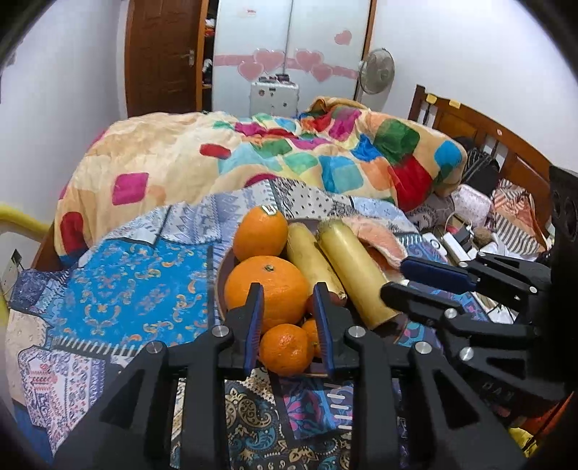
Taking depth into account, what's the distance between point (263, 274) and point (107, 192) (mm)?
Looks like 467 mm.
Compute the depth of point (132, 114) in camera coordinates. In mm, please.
1737 mm, roughly.
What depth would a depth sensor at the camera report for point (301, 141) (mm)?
Roughly 669 mm from the viewpoint.
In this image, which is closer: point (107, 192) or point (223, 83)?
That would be point (107, 192).
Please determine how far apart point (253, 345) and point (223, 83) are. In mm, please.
Somewhere around 2003 mm.
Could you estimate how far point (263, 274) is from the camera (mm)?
Maybe 160 mm.
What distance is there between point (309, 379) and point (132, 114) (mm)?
Around 2776 mm.
